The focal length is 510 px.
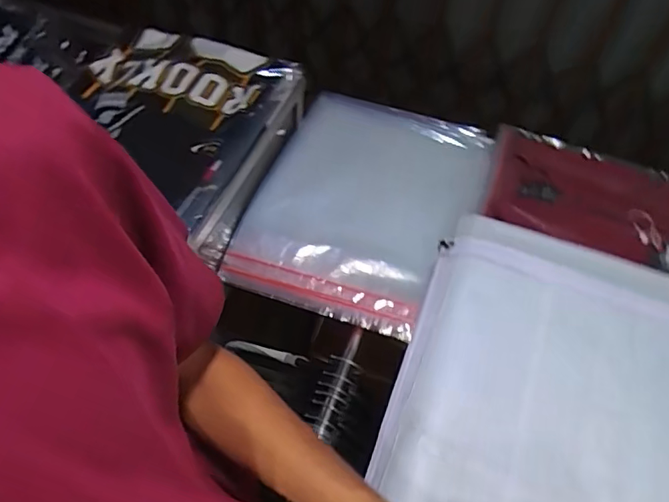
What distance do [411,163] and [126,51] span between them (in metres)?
0.456

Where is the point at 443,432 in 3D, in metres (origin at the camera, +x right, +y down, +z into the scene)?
(0.104, 0.173, 0.490)

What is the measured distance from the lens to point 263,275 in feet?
2.290

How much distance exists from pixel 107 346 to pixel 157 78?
1.851 feet

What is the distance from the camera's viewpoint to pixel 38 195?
0.715ft

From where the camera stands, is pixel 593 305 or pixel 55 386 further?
pixel 593 305

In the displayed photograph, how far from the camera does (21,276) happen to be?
207mm

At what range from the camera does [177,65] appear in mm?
723

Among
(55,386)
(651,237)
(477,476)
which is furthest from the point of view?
(651,237)

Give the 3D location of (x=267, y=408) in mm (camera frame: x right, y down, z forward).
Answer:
(-56, 132, 429)

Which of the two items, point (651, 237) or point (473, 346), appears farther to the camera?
point (651, 237)

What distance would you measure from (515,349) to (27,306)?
465mm

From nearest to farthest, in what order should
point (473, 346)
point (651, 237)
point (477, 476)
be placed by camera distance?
point (477, 476) → point (473, 346) → point (651, 237)

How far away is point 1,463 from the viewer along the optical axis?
0.186 meters

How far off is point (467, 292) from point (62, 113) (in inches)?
17.60

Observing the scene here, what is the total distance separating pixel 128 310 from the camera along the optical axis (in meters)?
0.256

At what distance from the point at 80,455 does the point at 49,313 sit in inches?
2.46

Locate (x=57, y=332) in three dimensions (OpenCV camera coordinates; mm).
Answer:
(-116, 34, 215)

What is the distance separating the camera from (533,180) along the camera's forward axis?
739 mm

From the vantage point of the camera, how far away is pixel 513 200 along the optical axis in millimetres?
747

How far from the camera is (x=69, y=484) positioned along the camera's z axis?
0.213 meters

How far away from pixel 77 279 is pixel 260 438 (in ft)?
0.781

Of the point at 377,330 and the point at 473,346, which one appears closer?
the point at 473,346
